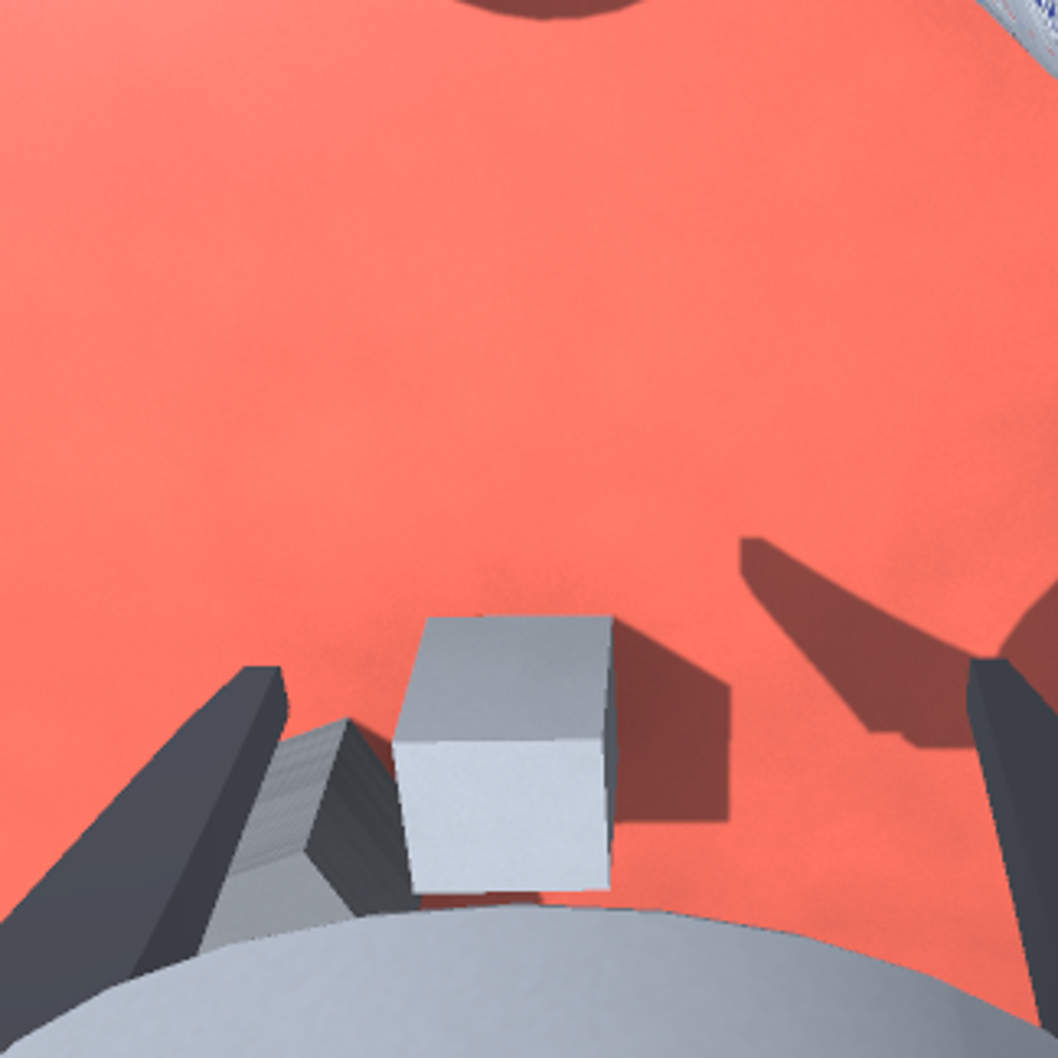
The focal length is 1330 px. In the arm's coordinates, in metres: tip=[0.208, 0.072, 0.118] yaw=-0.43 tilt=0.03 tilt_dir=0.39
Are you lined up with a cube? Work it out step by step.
Cube: pixel (511, 755)
Going straight down, the gripper lands at: (646, 347)
Error right in the picture ≈ -0.022 m
Error up in the picture ≈ -0.055 m
Picture right, in the arm's axes = (cos(yaw), sin(yaw)) = (cos(-0.43), sin(-0.43)) = (0.909, -0.417)
Picture up, in the arm's axes = (-sin(yaw), cos(yaw)) = (0.417, 0.909)
Move = error right × picture right + error up × picture up = -0.022 × (0.909, -0.417) + (-0.055) × (0.417, 0.909) = (-0.043, -0.041) m
Target = tip + move = (0.208, 0.072) + (-0.043, -0.041) = (0.165, 0.031) m
Length of the move = √((-0.043)² + (-0.041)²) = 0.059 m
Lined up (within 0.02 m)? 0.059 ≥ 0.02, so no
